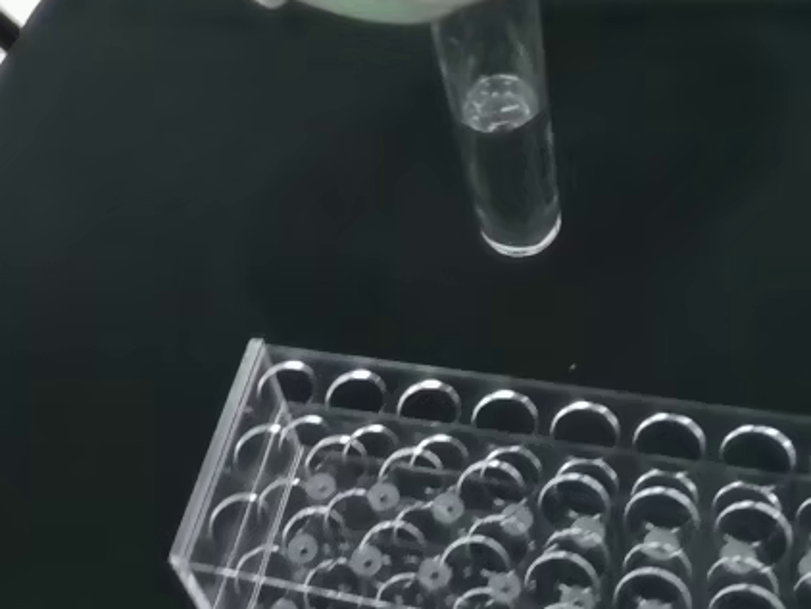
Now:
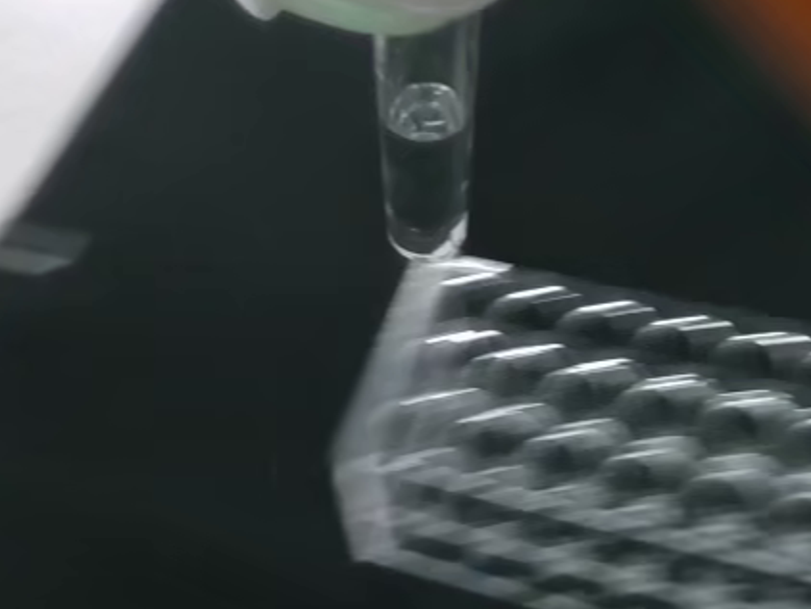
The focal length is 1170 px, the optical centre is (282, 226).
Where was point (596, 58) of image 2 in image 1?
[431, 113]
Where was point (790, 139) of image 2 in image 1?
[618, 183]
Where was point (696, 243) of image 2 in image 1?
[530, 296]
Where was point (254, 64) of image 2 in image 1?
[95, 141]
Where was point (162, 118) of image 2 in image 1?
[1, 204]
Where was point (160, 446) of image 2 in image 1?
out of view
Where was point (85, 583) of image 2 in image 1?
out of view
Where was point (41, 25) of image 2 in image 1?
out of view
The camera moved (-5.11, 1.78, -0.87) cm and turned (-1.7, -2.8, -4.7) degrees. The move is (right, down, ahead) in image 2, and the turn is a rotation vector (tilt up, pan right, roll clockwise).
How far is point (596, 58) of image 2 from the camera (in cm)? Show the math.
In image 1: (431, 113)
Lens distortion: small
Without the rotation = (431, 113) rotated by (1.7, 2.8, 4.7) degrees = (500, 92)
Parallax in x = 500 - 596 = -96 px
Pixels from centre = 500 - 282 = 218 px
Depth = (focal length * move right - pixels from centre * move ahead) / parallax = (1170 * (-5.11) - 218 * (-0.87)) / (-96) = (-5978.7 - (-189.66)) / (-96) = -5789.04 / (-96) = 60.3 cm
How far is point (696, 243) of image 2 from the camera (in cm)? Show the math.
In image 1: (530, 296)
Lens distortion: small
Without the rotation = (530, 296) rotated by (1.7, 2.8, 4.7) degrees = (585, 284)
Parallax in x = 585 - 696 = -111 px
Pixels from centre = 585 - 282 = 303 px
Depth = (focal length * move right - pixels from centre * move ahead) / parallax = (1170 * (-5.11) - 303 * (-0.87)) / (-111) = (-5978.7 - (-263.61)) / (-111) = -5715.09 / (-111) = 51.5 cm
